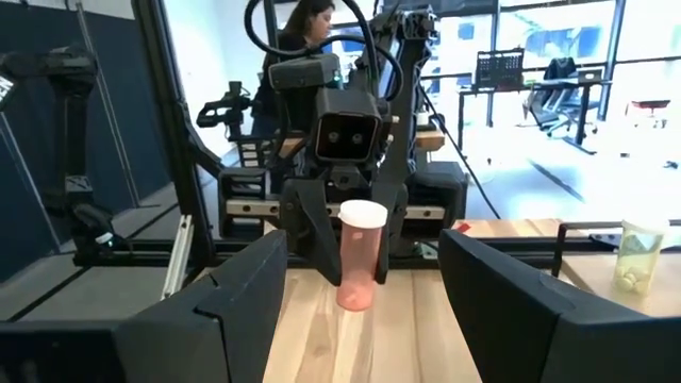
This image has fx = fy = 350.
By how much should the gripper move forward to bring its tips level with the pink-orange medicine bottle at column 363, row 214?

76 millimetres.

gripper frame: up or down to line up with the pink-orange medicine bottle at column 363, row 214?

Down.

